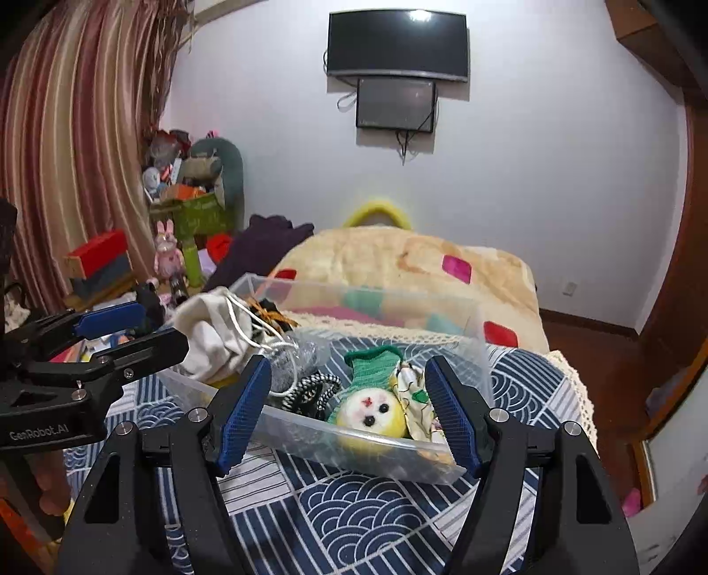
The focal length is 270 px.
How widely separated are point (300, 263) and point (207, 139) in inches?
56.82

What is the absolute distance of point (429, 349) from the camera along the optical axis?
29.3 centimetres

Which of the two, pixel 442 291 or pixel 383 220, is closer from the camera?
pixel 442 291

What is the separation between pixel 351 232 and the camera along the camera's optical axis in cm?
79.6

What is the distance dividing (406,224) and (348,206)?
350 millimetres

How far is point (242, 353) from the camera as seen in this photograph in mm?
193

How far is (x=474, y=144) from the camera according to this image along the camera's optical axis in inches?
44.93

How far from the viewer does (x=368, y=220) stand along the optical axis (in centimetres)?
150.8

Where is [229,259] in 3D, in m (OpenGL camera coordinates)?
(-0.346, 0.101, -0.756)

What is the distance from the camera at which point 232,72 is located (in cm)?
122.9

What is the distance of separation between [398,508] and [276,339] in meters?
0.16

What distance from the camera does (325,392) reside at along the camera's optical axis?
0.680ft

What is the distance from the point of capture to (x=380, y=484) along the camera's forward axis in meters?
0.17

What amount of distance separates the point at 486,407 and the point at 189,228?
1.62 meters

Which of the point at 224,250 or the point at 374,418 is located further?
the point at 224,250

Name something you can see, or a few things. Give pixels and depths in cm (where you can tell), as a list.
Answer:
- cloth (354, 509): 15.2 cm
- clear bin (476, 319)

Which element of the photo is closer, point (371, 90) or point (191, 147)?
point (371, 90)

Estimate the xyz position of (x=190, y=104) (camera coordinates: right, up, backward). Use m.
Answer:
(-1.135, 1.377, -1.394)
